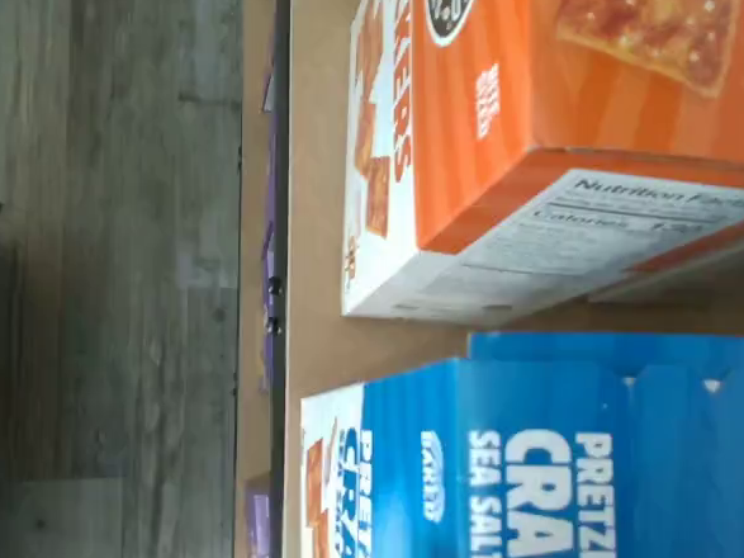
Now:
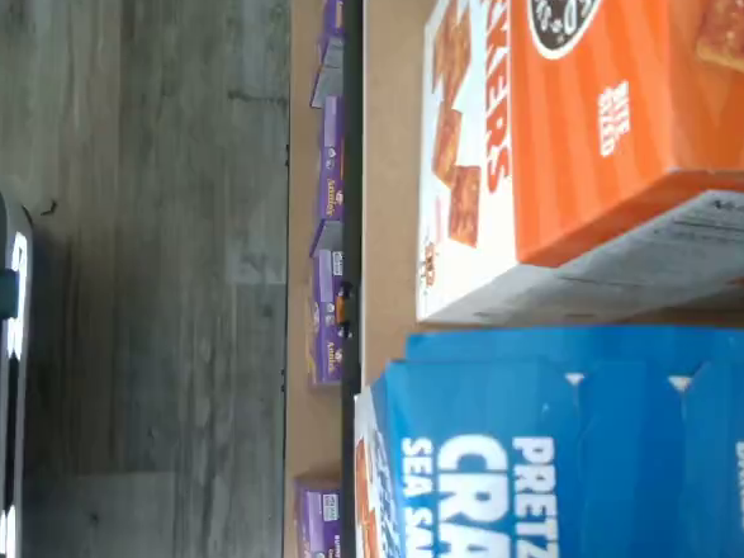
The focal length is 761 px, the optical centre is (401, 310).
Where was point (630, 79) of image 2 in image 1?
[500, 60]
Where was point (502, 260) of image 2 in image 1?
[406, 248]
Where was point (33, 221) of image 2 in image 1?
out of view
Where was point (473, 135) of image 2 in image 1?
[384, 126]
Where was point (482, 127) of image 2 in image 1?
[391, 118]
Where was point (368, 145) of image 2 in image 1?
[294, 139]
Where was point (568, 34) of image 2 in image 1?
[454, 21]
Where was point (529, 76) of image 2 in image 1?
[425, 64]
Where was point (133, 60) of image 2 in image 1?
[82, 60]
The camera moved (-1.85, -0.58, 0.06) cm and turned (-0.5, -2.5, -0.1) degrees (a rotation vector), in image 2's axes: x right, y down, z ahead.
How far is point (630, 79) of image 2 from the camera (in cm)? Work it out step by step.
Match in image 1: (500, 60)
Lens distortion: small
Without the rotation = (500, 60) rotated by (0.5, 2.5, 0.1) degrees = (535, 51)
Parallax in x = 535 - 630 = -95 px
Pixels from centre = 535 - 401 = 134 px
Depth = (focal length * move right - pixels from centre * move ahead) / parallax = (761 * (-1.85) - 134 * 0.06) / (-95) = (-1407.85 - 8.04) / (-95) = -1415.89 / (-95) = 14.9 cm
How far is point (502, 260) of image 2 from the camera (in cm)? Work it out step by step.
Match in image 1: (406, 248)
Lens distortion: small
Without the rotation = (406, 248) rotated by (0.5, 2.5, 0.1) degrees = (439, 241)
Parallax in x = 439 - 502 = -63 px
Pixels from centre = 439 - 401 = 38 px
Depth = (focal length * move right - pixels from centre * move ahead) / parallax = (761 * (-1.85) - 38 * 0.06) / (-63) = (-1407.85 - 2.28) / (-63) = -1410.13 / (-63) = 22.4 cm
